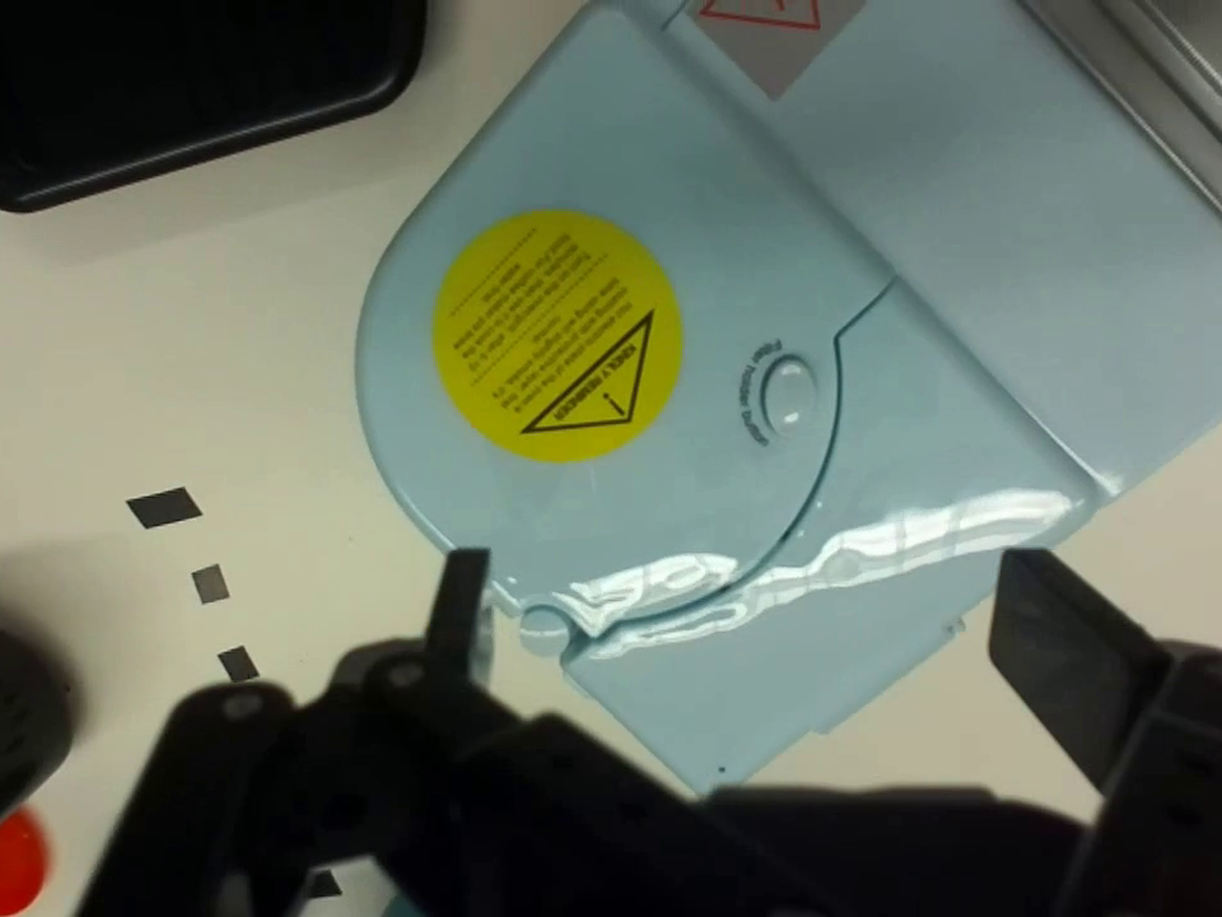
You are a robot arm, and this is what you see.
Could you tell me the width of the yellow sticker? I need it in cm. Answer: Around 6.4 centimetres across.
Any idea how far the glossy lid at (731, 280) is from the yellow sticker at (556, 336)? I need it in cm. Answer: I get 4.5 centimetres.
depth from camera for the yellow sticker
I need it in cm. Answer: Maybe 23.8 centimetres.
